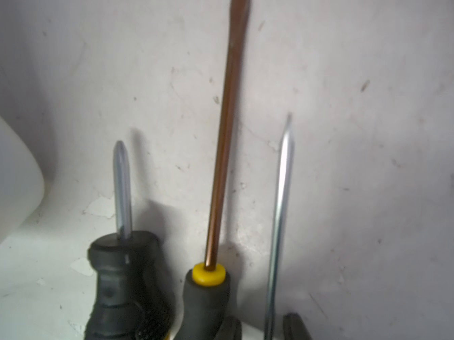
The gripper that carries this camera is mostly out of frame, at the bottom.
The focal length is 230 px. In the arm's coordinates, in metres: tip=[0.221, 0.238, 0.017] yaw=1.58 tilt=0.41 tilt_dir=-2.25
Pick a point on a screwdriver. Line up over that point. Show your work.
Screwdriver: pixel (130, 322)
Spot straight below the gripper: (262, 330)
Error right in the picture ≈ -0.050 m
Error up in the picture ≈ 0.004 m
Picture right, in the arm's axes = (cos(yaw), sin(yaw)) = (cos(1.58), sin(1.58)) = (-0.009, 1.000)
Picture up, in the arm's axes = (-sin(yaw), cos(yaw)) = (-1.000, -0.009)
Move = error right × picture right + error up × picture up = -0.050 × (-0.009, 1.000) + 0.004 × (-1.000, -0.009) = (-0.004, -0.050) m
Goal = tip + move = (0.221, 0.238) + (-0.004, -0.050) = (0.217, 0.188) m
Length of the move = √((-0.004)² + (-0.050)²) = 0.050 m
Already lined up (within 0.02 m)? 0.050 ≥ 0.02, so no
